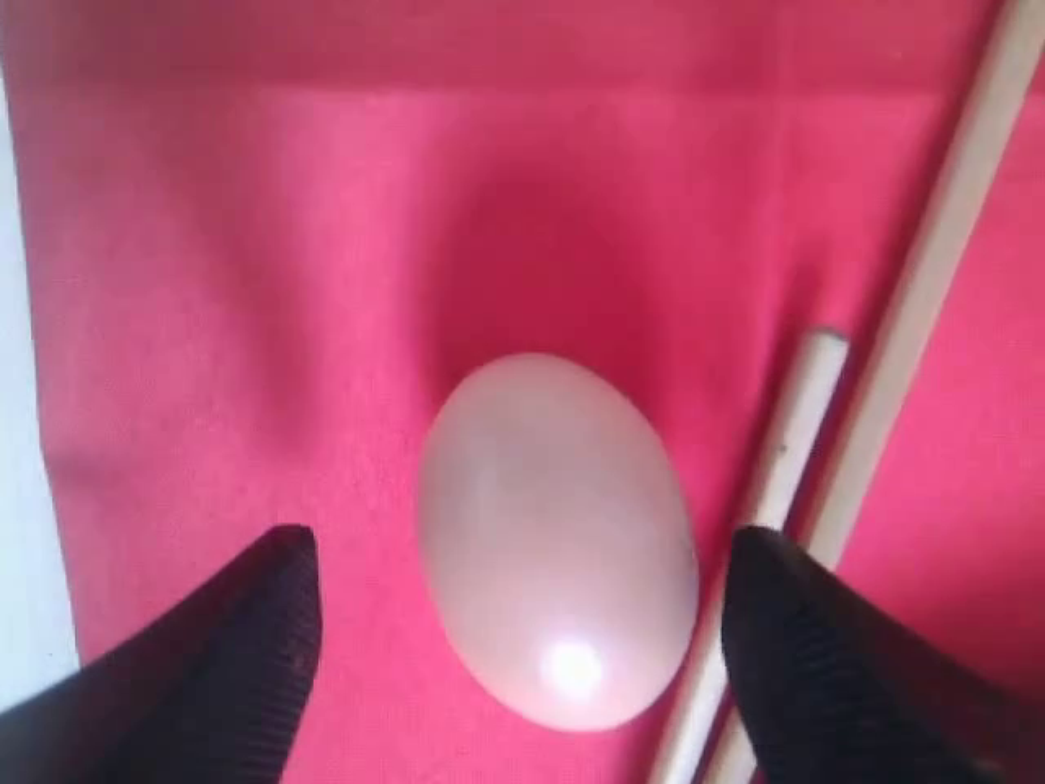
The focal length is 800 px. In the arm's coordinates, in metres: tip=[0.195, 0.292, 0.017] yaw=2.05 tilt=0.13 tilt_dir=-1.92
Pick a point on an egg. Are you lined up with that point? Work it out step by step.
Egg: at (554, 539)
Going straight down, the gripper lands at: (528, 586)
Offset right in the image ≈ 0.003 m
Offset up in the image ≈ 0.011 m
Image right, in the arm's axes = (cos(yaw), sin(yaw)) = (cos(2.05), sin(2.05)) = (-0.461, 0.887)
Image up, in the arm's axes = (-sin(yaw), cos(yaw)) = (-0.887, -0.461)
Move = offset right * image right + offset up * image up = 0.003 * (-0.461, 0.887) + 0.011 * (-0.887, -0.461) = (-0.011, -0.002) m
Target = tip + move = (0.195, 0.292) + (-0.011, -0.002) = (0.184, 0.290) m
Length of the move = sqrt((-0.011)^2 + (-0.002)^2) = 0.011 m
Lined up (within 0.02 m)? 0.011 < 0.02, so yes
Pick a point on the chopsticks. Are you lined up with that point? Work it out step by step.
Chopsticks: at (916, 325)
Going straight down, the gripper lands at: (528, 586)
Offset right in the image ≈ 0.060 m
Offset up in the image ≈ 0.036 m
Image right, in the arm's axes = (cos(yaw), sin(yaw)) = (cos(2.05), sin(2.05)) = (-0.461, 0.887)
Image up, in the arm's axes = (-sin(yaw), cos(yaw)) = (-0.887, -0.461)
Move = offset right * image right + offset up * image up = 0.060 * (-0.461, 0.887) + 0.036 * (-0.887, -0.461) = (-0.060, 0.037) m
Target = tip + move = (0.195, 0.292) + (-0.060, 0.037) = (0.135, 0.329) m
Length of the move = sqrt((-0.060)^2 + 0.037^2) = 0.070 m
Lined up (within 0.02 m)? 0.070 >= 0.02, so no
